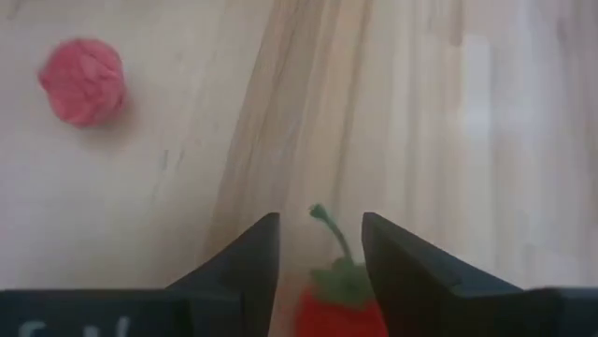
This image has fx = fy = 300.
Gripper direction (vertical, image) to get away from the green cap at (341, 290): up.
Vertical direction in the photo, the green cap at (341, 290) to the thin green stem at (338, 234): up.
